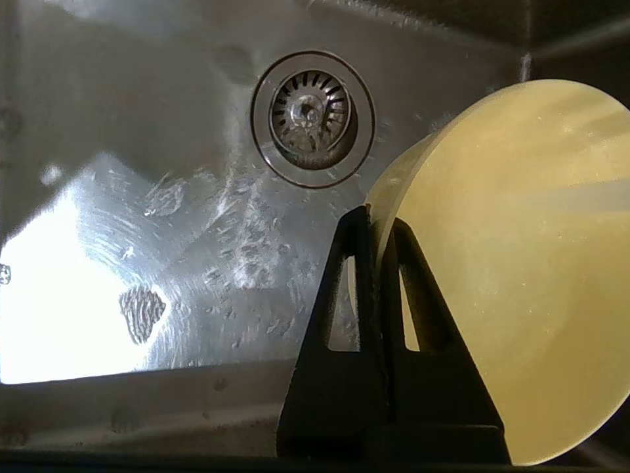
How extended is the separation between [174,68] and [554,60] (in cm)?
36.3

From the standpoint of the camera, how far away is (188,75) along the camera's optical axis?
1.136ft

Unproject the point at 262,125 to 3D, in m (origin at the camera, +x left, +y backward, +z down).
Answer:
(0.044, -0.372, -0.095)

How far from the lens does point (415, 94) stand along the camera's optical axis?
0.420 meters

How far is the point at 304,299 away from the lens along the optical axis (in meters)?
0.400

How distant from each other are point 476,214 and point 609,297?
0.189 ft

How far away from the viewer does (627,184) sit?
13.8cm

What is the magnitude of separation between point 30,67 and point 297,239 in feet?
0.770

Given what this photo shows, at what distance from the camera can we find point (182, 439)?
0.358 m

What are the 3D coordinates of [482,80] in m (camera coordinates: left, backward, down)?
(-0.176, -0.445, -0.163)

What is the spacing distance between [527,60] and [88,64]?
41.4 cm

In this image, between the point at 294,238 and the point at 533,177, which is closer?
the point at 533,177

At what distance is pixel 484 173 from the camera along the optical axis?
16.3cm

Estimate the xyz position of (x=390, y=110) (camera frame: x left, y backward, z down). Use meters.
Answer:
(-0.073, -0.413, -0.121)

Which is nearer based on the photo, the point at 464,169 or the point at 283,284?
the point at 464,169

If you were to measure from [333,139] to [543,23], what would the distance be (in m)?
0.232

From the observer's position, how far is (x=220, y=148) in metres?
0.361

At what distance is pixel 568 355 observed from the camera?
16.0cm

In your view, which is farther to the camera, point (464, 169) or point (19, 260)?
point (19, 260)

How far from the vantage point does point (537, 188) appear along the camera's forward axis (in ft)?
0.544

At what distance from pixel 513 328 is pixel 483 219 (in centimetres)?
4.6
